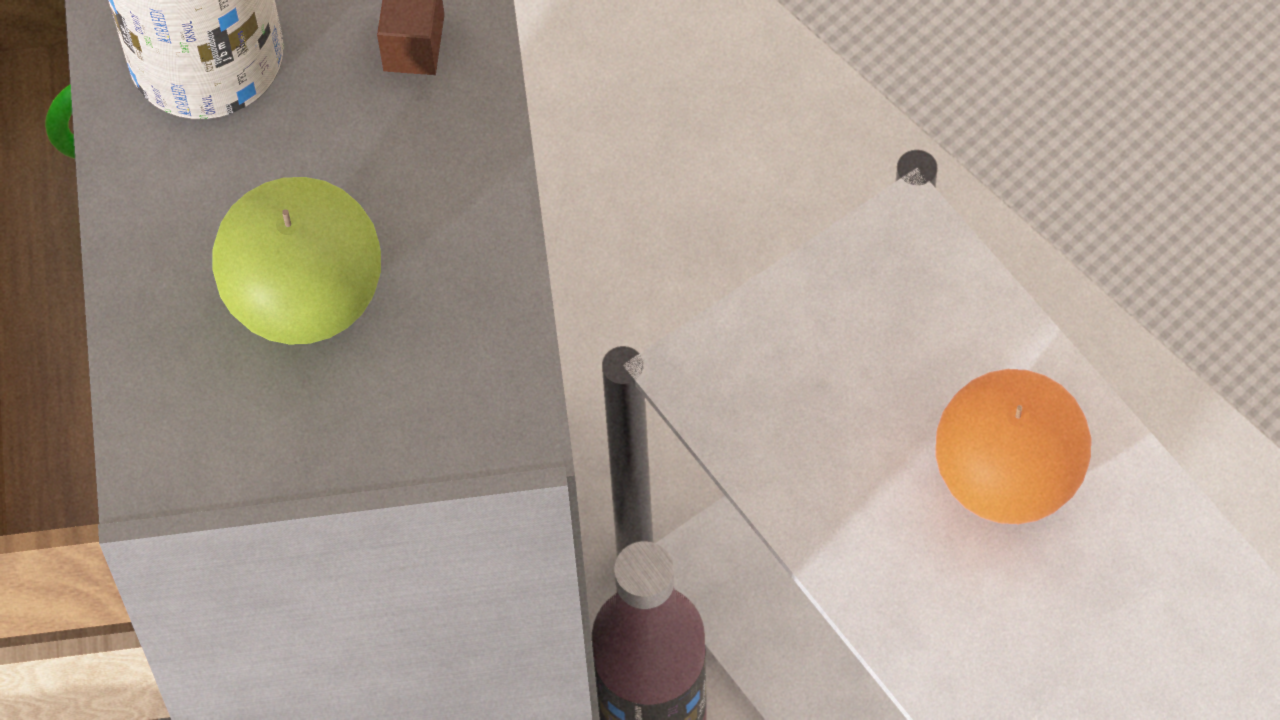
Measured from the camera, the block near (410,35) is 1.50 meters away.
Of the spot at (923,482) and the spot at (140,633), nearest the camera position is the spot at (140,633).
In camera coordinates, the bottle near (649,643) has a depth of 1.87 meters.
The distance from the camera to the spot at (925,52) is 2.95 meters.
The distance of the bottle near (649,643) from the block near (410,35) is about 0.48 meters.
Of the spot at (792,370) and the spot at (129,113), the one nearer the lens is the spot at (129,113).
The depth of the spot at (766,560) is 2.07 meters.
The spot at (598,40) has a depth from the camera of 2.23 meters.
